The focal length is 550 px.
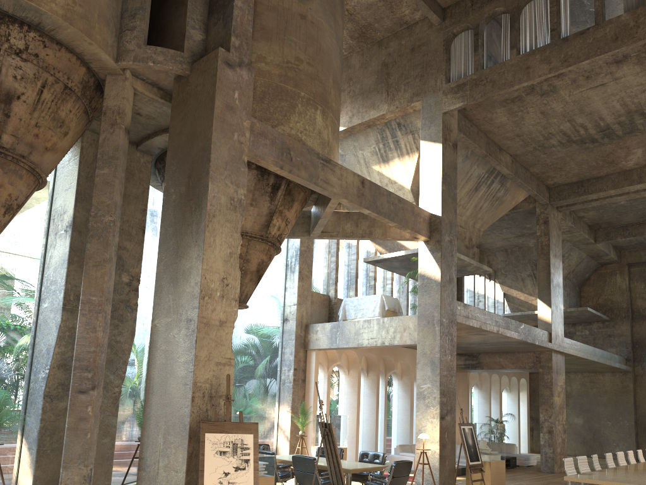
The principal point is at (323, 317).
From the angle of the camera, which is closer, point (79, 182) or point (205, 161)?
point (205, 161)

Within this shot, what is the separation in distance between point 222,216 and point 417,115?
29.1 feet

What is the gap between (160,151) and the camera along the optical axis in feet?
34.0

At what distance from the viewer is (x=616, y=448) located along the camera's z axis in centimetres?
2442

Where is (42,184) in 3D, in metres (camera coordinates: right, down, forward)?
(-4.23, -2.00, 8.37)

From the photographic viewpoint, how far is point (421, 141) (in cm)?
1351

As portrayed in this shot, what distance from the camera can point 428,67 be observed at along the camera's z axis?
44.9 feet

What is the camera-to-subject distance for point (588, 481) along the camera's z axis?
9200 millimetres

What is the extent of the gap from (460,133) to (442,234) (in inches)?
128

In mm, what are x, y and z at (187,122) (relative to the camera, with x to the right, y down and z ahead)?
(-1899, -2717, 7742)

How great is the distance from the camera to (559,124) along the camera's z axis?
1460 centimetres

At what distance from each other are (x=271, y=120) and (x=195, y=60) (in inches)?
77.9

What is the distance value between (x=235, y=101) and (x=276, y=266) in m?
55.0

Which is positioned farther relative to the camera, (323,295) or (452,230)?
(323,295)

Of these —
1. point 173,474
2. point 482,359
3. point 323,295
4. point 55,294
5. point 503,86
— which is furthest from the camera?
point 482,359

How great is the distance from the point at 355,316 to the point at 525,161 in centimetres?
716

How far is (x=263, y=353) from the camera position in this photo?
57948 mm

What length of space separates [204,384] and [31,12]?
4987 mm

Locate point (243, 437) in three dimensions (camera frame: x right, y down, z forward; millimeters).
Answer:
(-952, 1428, 6617)

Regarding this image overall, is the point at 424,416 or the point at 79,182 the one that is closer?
the point at 79,182

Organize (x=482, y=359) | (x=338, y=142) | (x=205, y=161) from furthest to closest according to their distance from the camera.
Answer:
1. (x=482, y=359)
2. (x=338, y=142)
3. (x=205, y=161)

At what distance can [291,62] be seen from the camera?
32.9 ft

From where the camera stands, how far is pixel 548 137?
1533 centimetres
